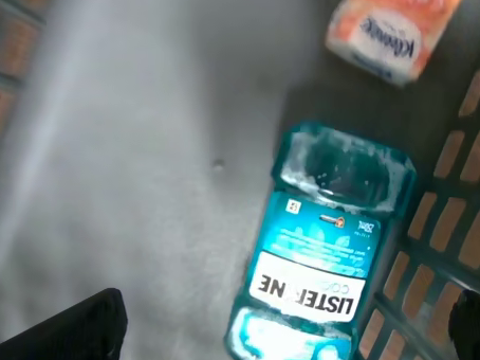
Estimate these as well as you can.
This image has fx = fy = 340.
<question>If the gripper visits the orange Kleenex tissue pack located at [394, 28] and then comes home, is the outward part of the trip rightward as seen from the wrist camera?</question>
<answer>yes</answer>
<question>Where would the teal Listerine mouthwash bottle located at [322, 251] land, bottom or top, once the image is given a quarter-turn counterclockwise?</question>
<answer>top</answer>
